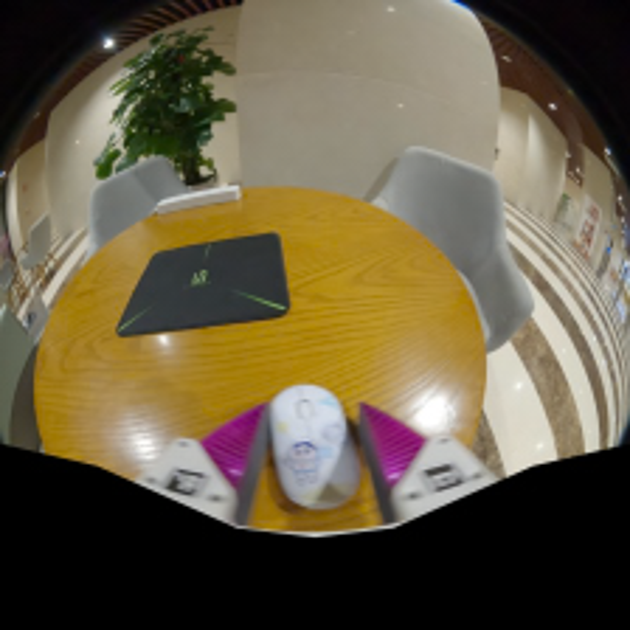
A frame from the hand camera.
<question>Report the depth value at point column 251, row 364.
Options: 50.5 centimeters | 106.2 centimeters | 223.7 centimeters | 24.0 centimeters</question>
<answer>24.0 centimeters</answer>
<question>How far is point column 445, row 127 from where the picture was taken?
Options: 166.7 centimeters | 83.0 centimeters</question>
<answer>83.0 centimeters</answer>
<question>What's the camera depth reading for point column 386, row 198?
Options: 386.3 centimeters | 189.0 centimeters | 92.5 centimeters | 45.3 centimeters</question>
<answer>92.5 centimeters</answer>
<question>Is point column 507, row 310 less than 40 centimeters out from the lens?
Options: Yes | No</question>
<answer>No</answer>
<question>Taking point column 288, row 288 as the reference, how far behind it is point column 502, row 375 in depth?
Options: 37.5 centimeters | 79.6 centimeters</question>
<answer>79.6 centimeters</answer>
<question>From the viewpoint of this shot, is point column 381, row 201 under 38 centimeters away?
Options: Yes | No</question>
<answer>No</answer>
